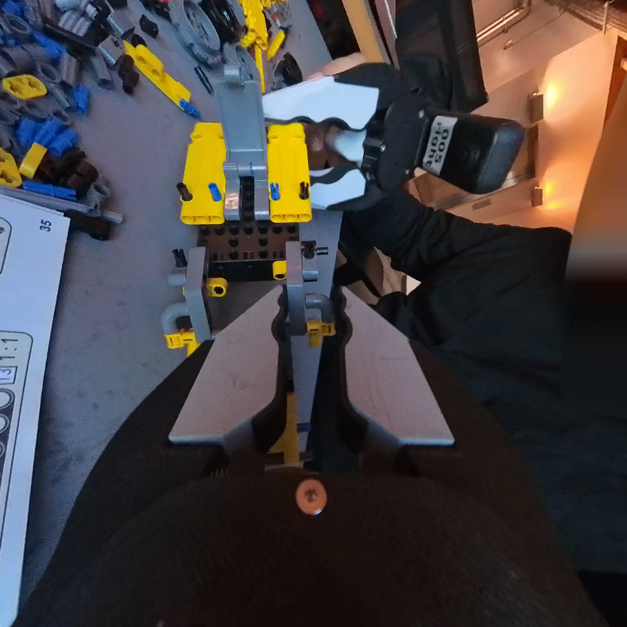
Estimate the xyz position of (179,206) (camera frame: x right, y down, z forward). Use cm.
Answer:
(-8.3, -6.6, 16.2)

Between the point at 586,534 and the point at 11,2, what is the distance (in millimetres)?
487

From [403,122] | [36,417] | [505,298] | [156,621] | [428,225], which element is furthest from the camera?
[428,225]

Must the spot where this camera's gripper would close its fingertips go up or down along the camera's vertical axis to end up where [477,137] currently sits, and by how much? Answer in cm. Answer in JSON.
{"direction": "up", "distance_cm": 10.5}

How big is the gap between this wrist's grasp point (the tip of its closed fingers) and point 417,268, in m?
0.383

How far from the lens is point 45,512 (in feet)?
0.304

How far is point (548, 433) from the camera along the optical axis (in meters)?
0.250

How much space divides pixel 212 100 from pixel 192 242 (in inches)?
5.03

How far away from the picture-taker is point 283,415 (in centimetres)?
7.9

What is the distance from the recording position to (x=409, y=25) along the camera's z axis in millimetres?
952

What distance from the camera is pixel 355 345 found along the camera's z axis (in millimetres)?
92

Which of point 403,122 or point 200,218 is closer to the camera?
point 200,218

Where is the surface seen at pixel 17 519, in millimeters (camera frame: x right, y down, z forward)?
(-91, 63, 81)

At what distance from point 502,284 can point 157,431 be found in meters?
0.378

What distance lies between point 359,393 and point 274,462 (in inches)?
2.82

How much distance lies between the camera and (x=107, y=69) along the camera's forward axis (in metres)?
0.143

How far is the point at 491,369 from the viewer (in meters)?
0.283

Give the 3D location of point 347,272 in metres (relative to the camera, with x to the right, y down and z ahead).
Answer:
(0.074, -0.088, 0.564)

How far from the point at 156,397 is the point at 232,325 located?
36 millimetres

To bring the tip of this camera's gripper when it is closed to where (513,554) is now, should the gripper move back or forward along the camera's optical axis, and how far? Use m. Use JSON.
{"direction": "back", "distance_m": 0.109}

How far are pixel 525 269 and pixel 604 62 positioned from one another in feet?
18.519

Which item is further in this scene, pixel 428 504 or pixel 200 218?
pixel 200 218

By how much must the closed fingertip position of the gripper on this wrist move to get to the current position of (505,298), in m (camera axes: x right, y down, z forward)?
(0.226, -0.003, 0.158)

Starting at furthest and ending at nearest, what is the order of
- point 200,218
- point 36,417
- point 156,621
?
point 200,218
point 36,417
point 156,621

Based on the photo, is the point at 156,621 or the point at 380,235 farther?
the point at 380,235

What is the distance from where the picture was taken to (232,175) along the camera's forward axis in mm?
141

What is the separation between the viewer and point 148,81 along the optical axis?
0.531ft
